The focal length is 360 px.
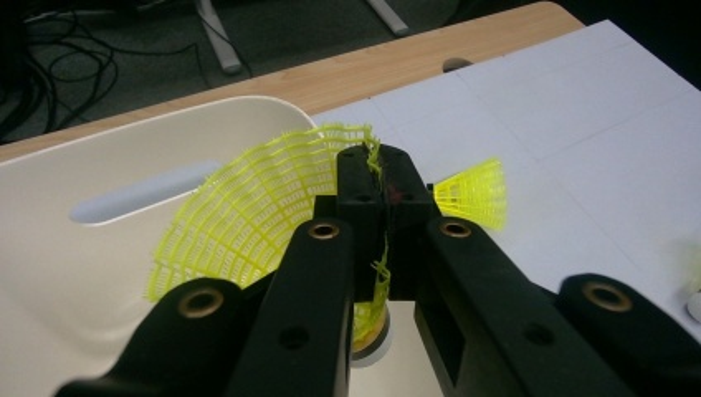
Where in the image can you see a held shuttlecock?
[248,219]

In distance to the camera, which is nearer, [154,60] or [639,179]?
[639,179]

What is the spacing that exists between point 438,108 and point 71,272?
0.36 metres

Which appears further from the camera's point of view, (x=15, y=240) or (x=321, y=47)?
(x=321, y=47)

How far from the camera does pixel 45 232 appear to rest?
0.617ft

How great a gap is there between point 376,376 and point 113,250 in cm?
19.5

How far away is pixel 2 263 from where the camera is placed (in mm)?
182

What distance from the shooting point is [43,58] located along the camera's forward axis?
1.29 meters

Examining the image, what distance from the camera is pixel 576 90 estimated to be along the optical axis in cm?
44.2

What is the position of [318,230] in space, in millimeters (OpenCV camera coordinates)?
(-7, 7, 79)

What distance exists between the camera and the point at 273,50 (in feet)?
4.64

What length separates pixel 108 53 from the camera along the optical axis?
132.9 centimetres

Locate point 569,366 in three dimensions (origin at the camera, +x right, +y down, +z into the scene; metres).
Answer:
(0.028, 0.022, 0.046)

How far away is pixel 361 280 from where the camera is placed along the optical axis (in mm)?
88

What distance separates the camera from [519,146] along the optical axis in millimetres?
386

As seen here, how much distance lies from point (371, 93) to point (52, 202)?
0.33 metres

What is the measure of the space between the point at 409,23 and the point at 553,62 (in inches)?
49.64
